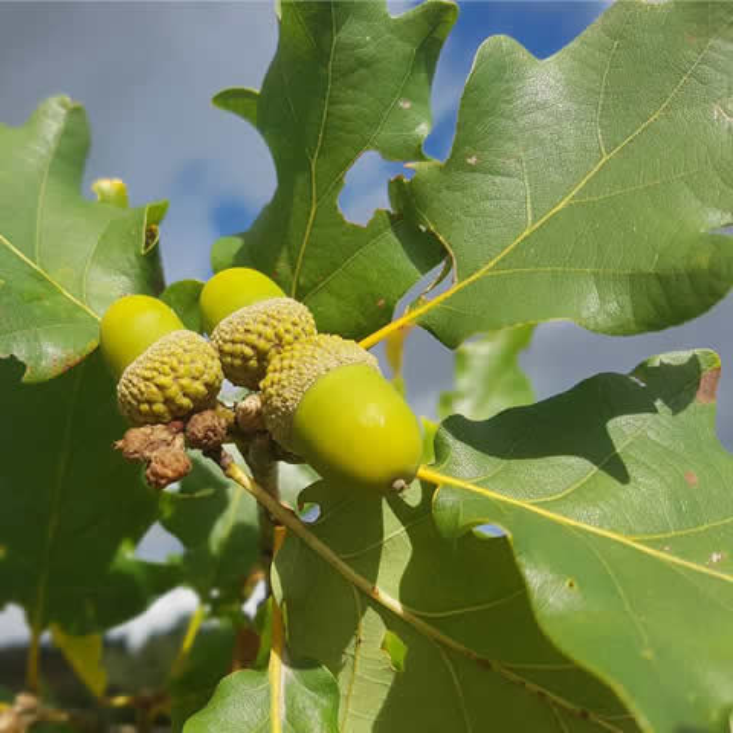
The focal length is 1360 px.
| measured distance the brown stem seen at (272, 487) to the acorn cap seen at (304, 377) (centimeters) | 2.1 |
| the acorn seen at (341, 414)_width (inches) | 0.5 |
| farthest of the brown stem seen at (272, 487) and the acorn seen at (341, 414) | brown stem |
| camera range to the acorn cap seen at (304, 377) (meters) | 0.160 |
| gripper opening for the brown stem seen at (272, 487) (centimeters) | 0.3 |
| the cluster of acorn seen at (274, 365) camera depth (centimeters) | 16.7 |
